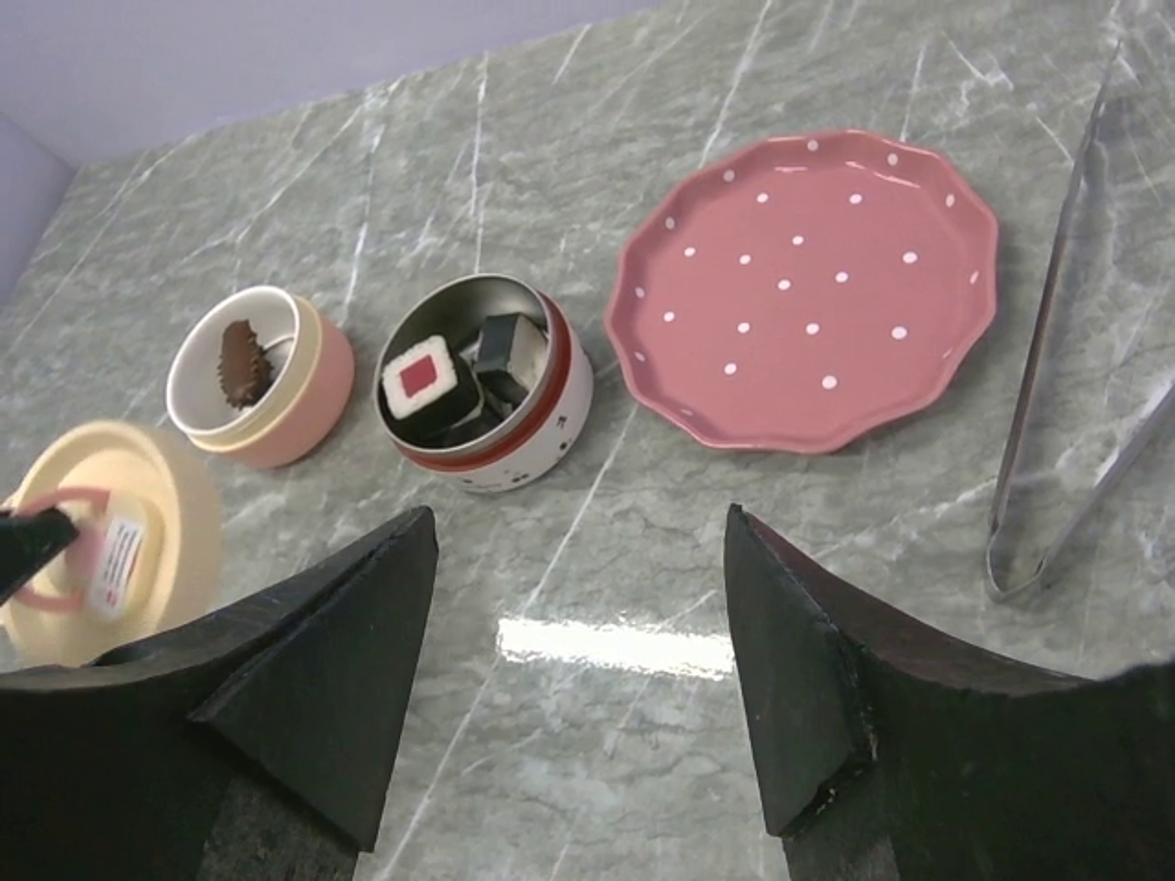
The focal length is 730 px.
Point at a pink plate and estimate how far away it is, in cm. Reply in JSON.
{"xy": [805, 292], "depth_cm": 37.7}
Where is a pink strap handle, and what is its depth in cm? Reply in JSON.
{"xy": [83, 551], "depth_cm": 30.9}
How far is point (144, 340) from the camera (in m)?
0.610
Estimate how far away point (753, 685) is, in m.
0.115
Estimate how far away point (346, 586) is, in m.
0.101
